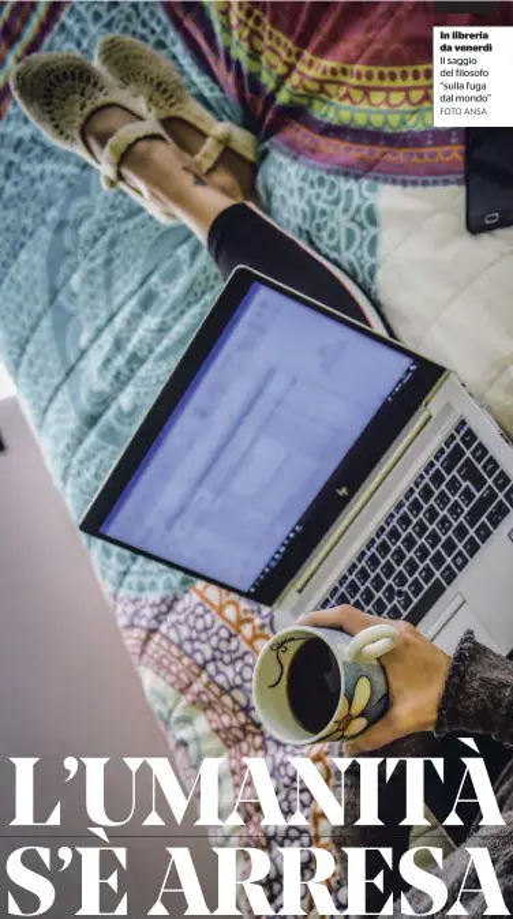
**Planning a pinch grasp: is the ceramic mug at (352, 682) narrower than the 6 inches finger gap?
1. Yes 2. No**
1

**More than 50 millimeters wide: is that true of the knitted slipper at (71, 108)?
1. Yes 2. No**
1

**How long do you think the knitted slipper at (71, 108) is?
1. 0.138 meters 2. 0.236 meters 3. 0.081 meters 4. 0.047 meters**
2

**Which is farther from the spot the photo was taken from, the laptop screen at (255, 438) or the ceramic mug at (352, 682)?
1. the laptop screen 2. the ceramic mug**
1

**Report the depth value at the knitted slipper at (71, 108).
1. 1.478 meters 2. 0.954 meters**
1

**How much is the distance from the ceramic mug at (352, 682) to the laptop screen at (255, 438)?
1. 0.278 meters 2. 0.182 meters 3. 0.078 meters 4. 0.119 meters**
1

